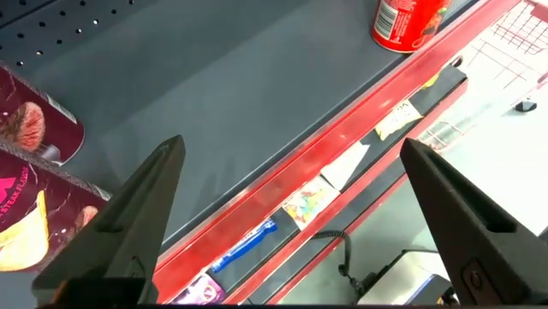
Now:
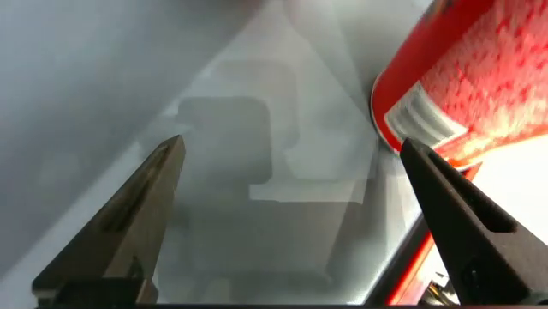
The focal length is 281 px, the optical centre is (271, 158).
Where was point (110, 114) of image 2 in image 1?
[259, 16]
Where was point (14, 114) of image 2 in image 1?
[218, 14]
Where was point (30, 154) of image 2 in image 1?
[223, 27]
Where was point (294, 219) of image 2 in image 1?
[336, 56]
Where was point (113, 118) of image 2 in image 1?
[260, 18]
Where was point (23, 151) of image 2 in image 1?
[220, 26]
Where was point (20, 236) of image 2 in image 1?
[217, 52]
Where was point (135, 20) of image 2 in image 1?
out of view
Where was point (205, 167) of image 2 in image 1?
[298, 36]
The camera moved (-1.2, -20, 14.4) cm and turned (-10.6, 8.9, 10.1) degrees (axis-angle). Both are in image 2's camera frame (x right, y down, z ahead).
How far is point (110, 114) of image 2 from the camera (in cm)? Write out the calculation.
In image 1: (259, 16)
Lens distortion: small
Corrected for the turn = (259, 16) rotated by (10.6, -8.9, -10.1) degrees = (177, -53)
Disparity in y = -53 - 114 = -167 px
Pixels from centre = -53 - 158 = -211 px
Depth = (focal length · move down - pixels from centre · move ahead) / disparity = (281 · (-20) - (-211) · 14.4) / (-167) = (-5620 - (-3038.4)) / (-167) = -2581.6 / (-167) = 15.5 cm
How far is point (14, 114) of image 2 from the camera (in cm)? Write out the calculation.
In image 1: (218, 14)
Lens distortion: small
Corrected for the turn = (218, 14) rotated by (10.6, -8.9, -10.1) degrees = (127, -51)
Disparity in y = -51 - 114 = -165 px
Pixels from centre = -51 - 158 = -209 px
Depth = (focal length · move down - pixels from centre · move ahead) / disparity = (281 · (-20) - (-209) · 14.4) / (-165) = (-5620 - (-3009.6)) / (-165) = -2610.4 / (-165) = 15.8 cm
